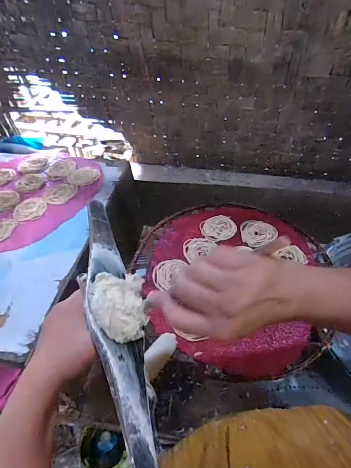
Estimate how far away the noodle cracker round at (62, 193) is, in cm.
67.8
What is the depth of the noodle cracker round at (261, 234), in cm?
62.4
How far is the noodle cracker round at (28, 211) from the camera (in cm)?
64.5
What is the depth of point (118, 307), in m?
0.27
